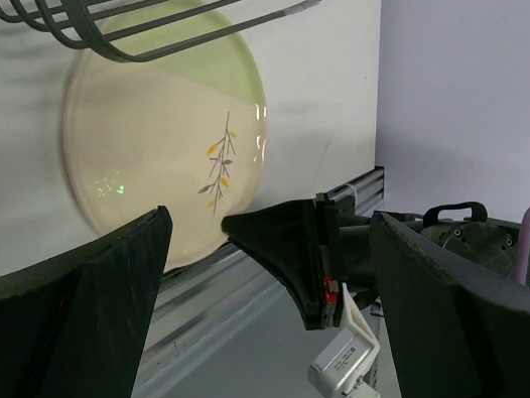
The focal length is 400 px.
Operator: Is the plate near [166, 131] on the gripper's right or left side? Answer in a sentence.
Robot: For alignment with the plate near [166, 131], the direction of travel is left.
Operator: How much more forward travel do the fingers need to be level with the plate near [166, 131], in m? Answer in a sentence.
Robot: The forward distance from the fingertips along the gripper's axis to the plate near [166, 131] is 0.136 meters.
